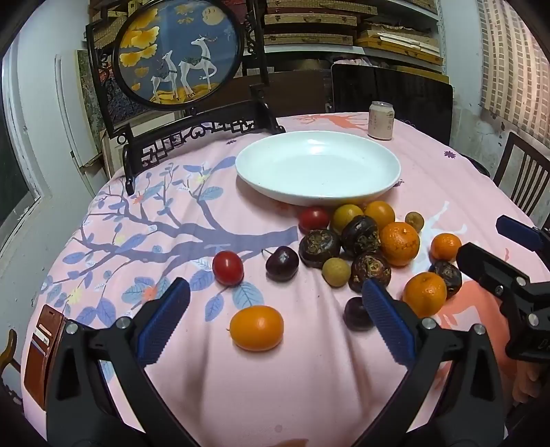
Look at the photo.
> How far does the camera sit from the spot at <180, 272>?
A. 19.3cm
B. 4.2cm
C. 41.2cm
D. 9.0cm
A. 19.3cm
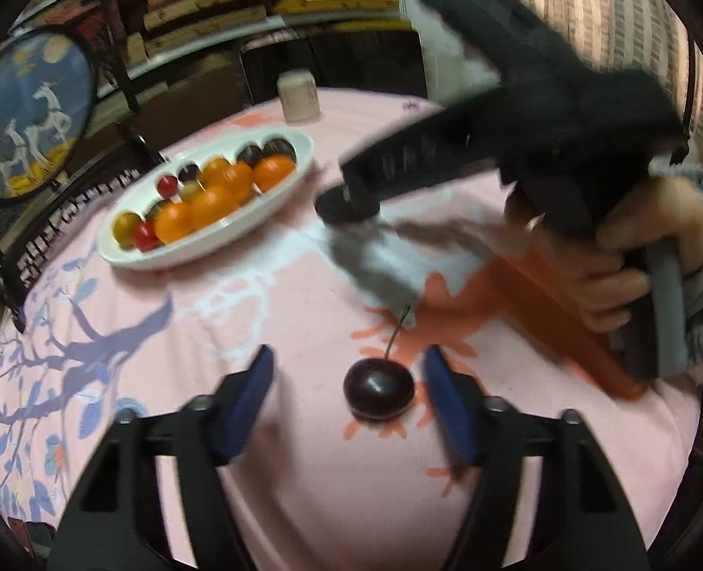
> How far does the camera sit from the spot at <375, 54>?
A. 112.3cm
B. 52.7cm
A. 112.3cm
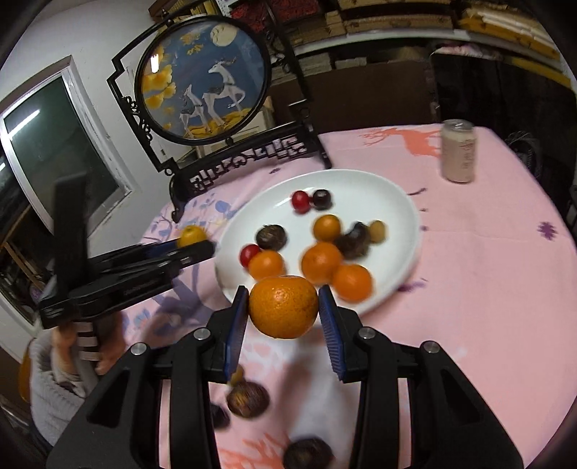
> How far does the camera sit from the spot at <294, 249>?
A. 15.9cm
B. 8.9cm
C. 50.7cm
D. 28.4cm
D. 28.4cm
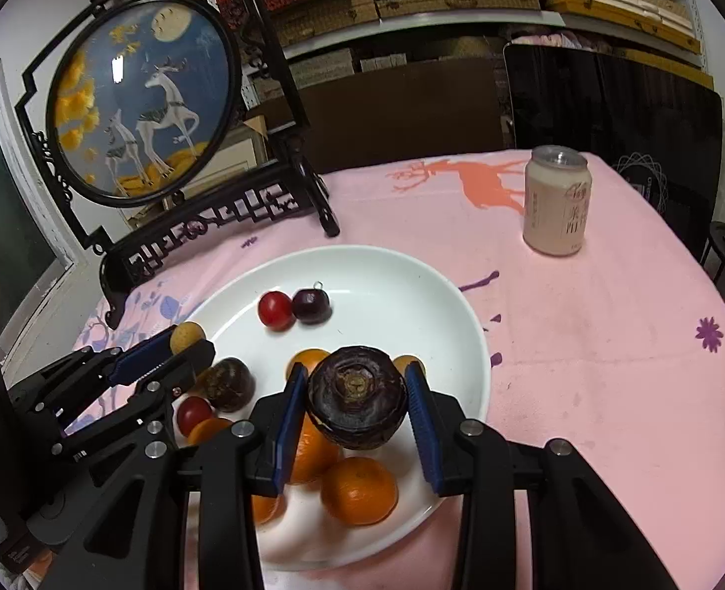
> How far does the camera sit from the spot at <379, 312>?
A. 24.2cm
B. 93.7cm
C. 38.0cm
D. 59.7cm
A. 24.2cm
